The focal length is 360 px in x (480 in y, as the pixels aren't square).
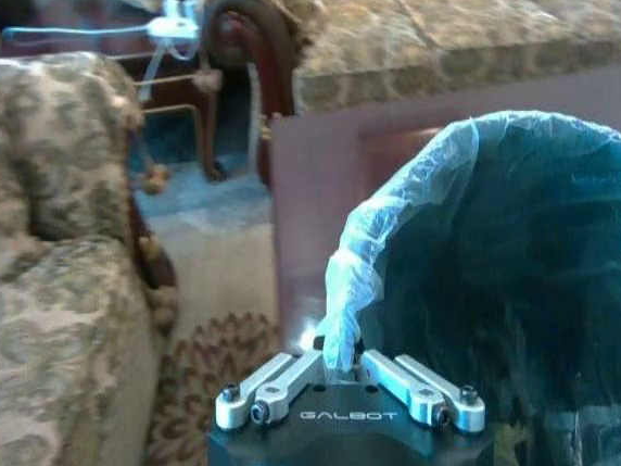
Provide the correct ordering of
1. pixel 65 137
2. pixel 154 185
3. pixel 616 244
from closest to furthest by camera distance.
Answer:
pixel 616 244 < pixel 65 137 < pixel 154 185

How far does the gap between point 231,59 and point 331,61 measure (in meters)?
0.363

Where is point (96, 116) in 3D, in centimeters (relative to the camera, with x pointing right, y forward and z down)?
(-49.1, 81.4, -19.9)

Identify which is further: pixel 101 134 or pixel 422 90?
pixel 422 90

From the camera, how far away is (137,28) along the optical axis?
1.391 meters

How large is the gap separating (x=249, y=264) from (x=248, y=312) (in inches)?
6.75

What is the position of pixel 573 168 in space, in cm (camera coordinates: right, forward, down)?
(15.6, 20.3, -2.8)

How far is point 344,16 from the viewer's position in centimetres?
148.5

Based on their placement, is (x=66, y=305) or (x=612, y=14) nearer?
(x=66, y=305)

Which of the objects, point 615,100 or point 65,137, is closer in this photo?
point 65,137

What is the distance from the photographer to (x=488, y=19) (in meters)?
1.354

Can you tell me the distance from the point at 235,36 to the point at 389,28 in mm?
606

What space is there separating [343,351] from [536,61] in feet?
4.934

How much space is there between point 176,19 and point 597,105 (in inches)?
53.44

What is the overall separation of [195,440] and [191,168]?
95.7cm

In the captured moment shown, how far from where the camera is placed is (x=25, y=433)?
571 mm

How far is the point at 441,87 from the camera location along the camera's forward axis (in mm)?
1315

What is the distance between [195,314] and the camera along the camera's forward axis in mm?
1246

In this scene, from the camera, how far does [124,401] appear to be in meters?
0.837

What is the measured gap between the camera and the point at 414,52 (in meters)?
1.300

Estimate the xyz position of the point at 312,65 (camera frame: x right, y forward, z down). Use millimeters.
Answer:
(6, 1299, -463)

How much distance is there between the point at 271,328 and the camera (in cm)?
118.6

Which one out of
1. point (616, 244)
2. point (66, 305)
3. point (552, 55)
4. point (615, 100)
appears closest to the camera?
point (616, 244)
